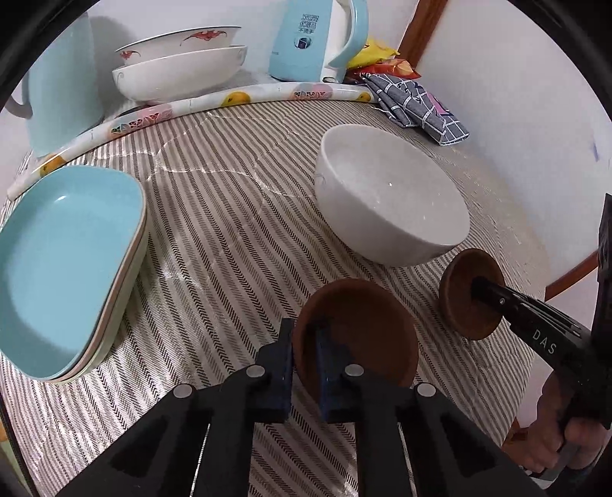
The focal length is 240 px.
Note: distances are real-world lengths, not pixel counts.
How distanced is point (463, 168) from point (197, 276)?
46.8 centimetres

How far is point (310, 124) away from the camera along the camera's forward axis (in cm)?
25.8

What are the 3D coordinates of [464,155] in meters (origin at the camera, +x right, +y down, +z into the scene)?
(0.369, -0.250, 0.397)

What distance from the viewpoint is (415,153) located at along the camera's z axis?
0.573ft

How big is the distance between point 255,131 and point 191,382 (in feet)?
0.794

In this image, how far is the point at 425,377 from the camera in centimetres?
13.7

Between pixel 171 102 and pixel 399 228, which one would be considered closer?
pixel 399 228

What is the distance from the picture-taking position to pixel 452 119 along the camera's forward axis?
0.407 metres

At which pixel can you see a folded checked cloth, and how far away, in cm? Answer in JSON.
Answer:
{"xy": [417, 103], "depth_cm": 30.6}

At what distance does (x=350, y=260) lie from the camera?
169mm

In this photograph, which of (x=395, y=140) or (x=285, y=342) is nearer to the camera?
(x=285, y=342)

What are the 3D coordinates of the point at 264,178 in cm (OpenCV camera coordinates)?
(-3.2, -7.5, 19.0)

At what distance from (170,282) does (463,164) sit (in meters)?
0.515

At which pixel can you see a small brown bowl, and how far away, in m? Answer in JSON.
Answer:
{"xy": [367, 337], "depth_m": 0.125}

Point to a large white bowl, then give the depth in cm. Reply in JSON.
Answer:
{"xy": [386, 195], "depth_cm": 18.6}

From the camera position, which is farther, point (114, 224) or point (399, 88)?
point (399, 88)

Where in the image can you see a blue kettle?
(306, 38)

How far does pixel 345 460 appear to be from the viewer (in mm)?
101

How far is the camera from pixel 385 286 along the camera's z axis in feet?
0.542

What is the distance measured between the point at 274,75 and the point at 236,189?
0.327m

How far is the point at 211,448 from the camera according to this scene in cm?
4.2
